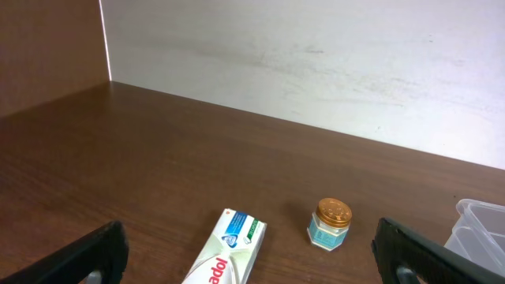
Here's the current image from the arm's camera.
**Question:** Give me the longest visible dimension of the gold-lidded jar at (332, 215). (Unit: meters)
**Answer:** 0.059 m

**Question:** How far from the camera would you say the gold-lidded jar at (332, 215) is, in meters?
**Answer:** 0.288 m

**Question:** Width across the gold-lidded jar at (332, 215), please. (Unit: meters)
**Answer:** 0.041 m

